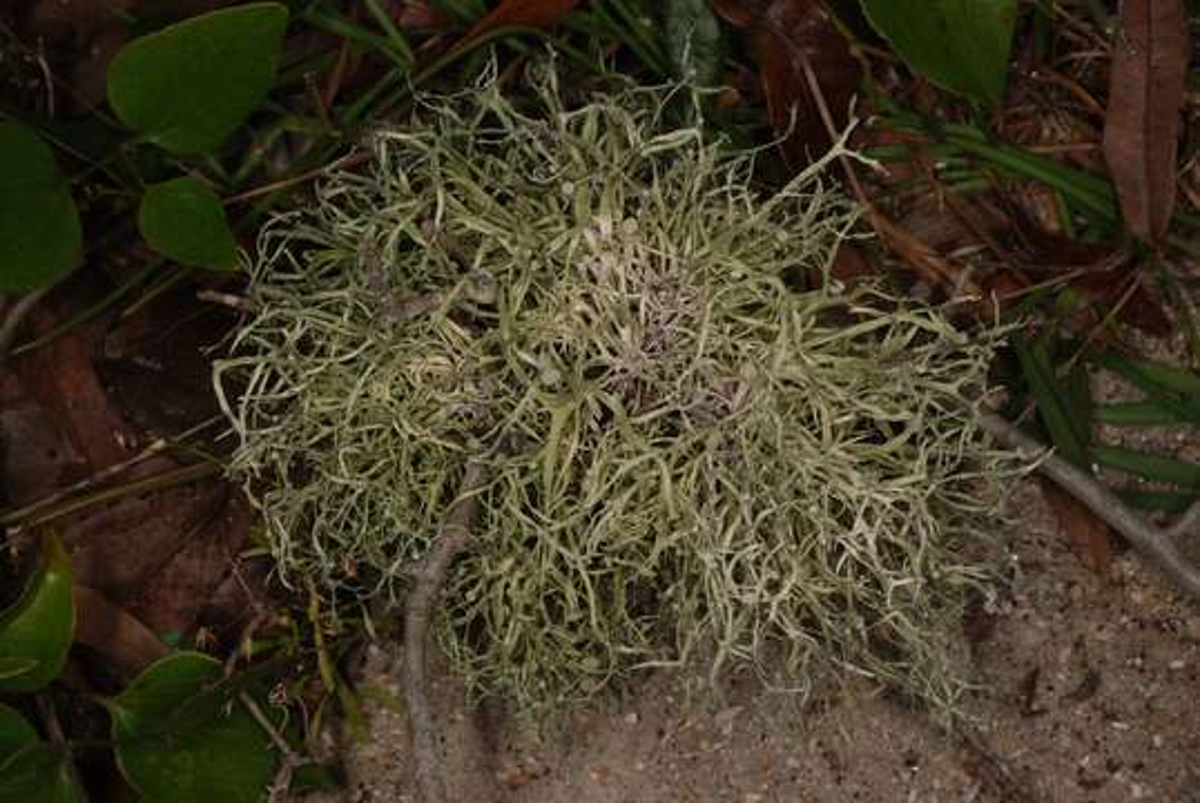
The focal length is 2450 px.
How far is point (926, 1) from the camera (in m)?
0.471
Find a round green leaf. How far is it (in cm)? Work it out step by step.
Location: (188, 224)
Endpoints: (148, 190), (235, 264)
Size in the image = √((235 - 148)² + (264 - 190)²) = 114 px
Physical size ≈ 2.2 cm
Distance = focal length × physical size / size in the image = 2450 × 2.2 / 114 = 47.3 cm
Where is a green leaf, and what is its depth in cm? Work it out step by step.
Location: (1053, 402)
Endpoints: (1022, 340), (1085, 467)
Size in the image = √((1085 - 1022)² + (467 - 340)²) = 142 px
Physical size ≈ 2.9 cm
Distance = focal length × physical size / size in the image = 2450 × 2.9 / 142 = 50.0 cm
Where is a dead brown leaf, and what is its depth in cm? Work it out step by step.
Location: (74, 393)
Endpoints: (32, 313), (112, 462)
Size in the image = √((112 - 32)² + (462 - 313)²) = 169 px
Physical size ≈ 3.5 cm
Distance = focal length × physical size / size in the image = 2450 × 3.5 / 169 = 50.7 cm
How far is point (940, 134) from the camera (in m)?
0.500
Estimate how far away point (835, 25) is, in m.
0.489
